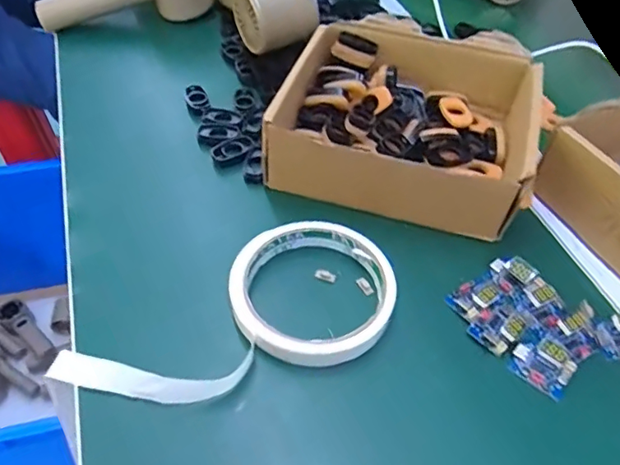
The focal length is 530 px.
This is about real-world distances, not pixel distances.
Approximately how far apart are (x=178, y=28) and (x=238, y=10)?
104 mm

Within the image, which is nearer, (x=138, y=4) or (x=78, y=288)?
(x=78, y=288)

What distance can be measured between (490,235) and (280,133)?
0.148 m

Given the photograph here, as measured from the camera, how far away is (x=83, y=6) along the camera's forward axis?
19.45 inches

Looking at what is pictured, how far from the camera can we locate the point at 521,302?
0.310 m

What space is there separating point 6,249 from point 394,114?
890 mm

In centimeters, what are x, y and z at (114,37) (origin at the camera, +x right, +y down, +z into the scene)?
(-18.1, -18.1, 49.5)

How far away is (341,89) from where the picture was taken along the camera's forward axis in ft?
1.275

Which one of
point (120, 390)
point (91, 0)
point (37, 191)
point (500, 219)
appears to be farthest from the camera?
point (37, 191)

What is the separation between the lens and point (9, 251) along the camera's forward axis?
1.014m

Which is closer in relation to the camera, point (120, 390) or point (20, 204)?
point (120, 390)

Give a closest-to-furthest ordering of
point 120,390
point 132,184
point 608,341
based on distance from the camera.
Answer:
point 120,390 < point 608,341 < point 132,184

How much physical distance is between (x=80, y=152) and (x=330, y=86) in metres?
0.191

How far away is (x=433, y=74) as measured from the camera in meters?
0.423

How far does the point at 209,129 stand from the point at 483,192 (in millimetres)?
206

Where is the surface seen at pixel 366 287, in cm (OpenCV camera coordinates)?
(3.3, 3.2, 31.6)

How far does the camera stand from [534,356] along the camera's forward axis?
287 millimetres

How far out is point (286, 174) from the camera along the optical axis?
1.161ft

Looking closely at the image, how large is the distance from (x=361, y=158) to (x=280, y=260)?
0.261 feet

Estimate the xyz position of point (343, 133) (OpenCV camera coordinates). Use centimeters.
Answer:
(2.3, -6.8, 36.8)

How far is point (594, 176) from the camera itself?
0.328 meters

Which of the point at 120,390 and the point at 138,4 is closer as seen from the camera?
the point at 120,390

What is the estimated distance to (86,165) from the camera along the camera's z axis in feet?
1.271
